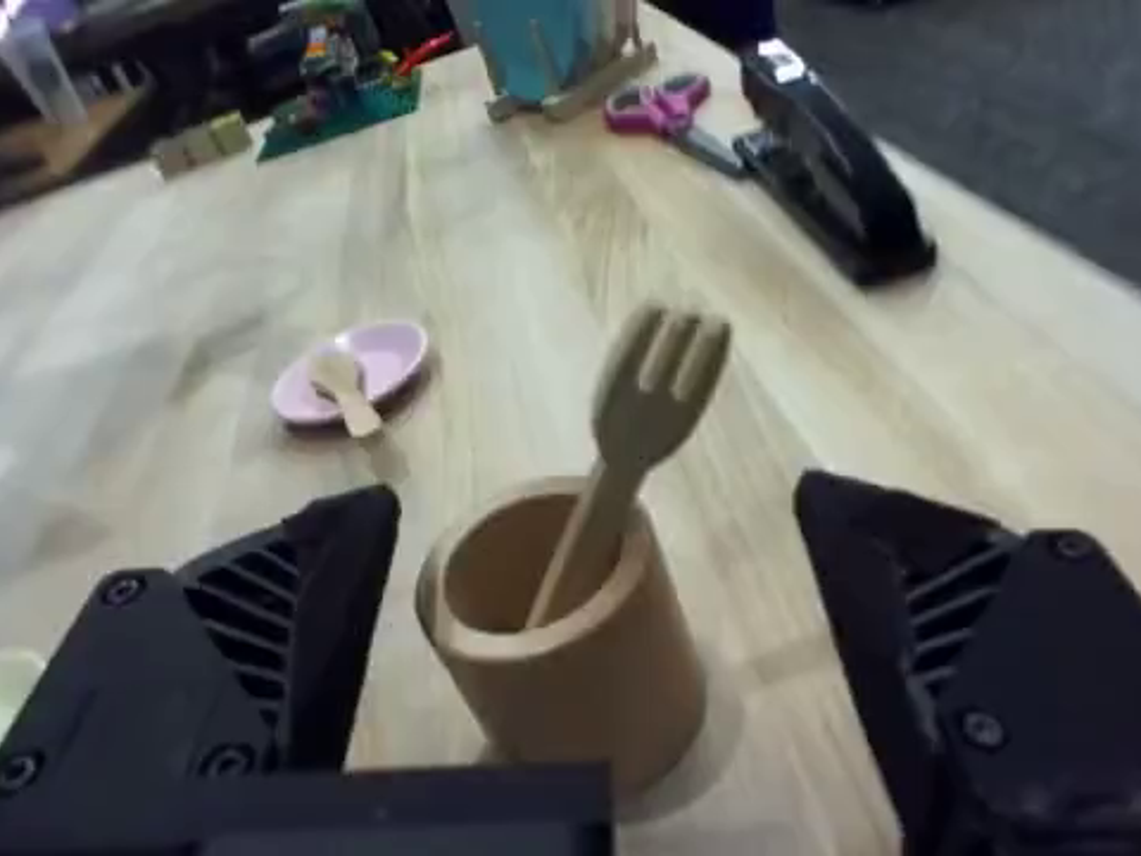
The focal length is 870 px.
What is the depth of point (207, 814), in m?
0.104
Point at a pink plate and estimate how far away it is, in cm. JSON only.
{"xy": [388, 343], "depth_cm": 43.1}
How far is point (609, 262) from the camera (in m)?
0.446
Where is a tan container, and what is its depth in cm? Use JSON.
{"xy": [585, 685], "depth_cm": 18.6}
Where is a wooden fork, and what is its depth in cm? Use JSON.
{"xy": [664, 367], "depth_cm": 19.8}
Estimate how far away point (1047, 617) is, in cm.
12.2
